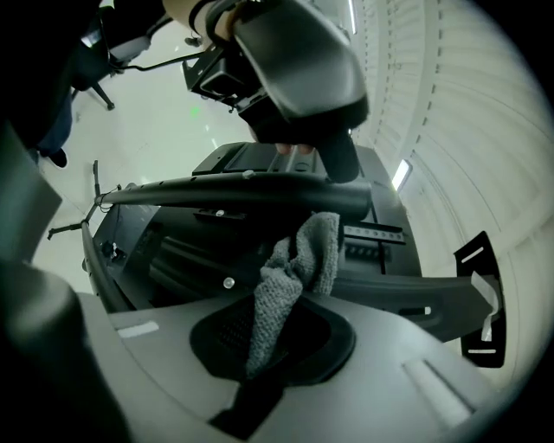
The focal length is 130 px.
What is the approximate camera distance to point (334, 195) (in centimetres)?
12.1

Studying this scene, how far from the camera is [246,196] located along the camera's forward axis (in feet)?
0.470

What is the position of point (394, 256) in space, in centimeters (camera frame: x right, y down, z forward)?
(21.8, 6.7, 19.4)

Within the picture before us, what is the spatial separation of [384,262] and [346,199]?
0.172 meters

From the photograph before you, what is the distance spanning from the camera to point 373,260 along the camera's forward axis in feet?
0.635

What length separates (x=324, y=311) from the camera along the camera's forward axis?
63 mm

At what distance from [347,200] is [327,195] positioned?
0.068 feet

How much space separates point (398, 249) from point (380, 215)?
85 mm

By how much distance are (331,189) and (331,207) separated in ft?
0.060

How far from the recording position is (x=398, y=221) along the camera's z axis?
0.814 ft

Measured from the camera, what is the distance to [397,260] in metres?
0.190

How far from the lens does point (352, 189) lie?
0.385ft

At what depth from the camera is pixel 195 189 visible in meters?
0.161

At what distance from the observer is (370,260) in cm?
19.4

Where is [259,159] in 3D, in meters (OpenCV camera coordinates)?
(-0.068, -0.219, 0.437)

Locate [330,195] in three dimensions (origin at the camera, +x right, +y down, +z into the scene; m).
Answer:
(0.050, -0.025, 0.121)
